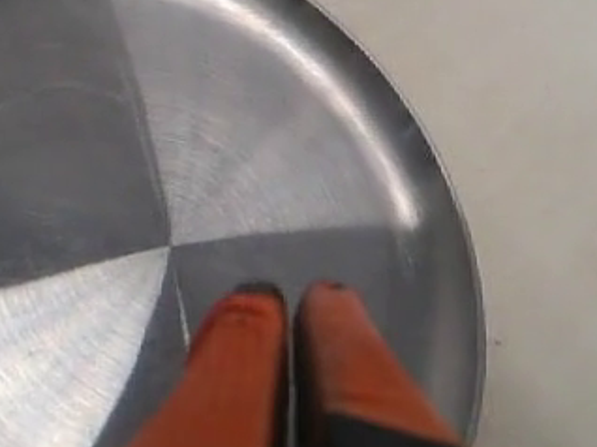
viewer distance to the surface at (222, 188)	34.5 centimetres
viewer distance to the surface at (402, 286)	37.1 centimetres
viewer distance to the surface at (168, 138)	33.9 centimetres
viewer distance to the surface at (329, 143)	38.0 centimetres
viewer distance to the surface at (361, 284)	36.3 centimetres
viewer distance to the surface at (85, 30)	33.3 centimetres
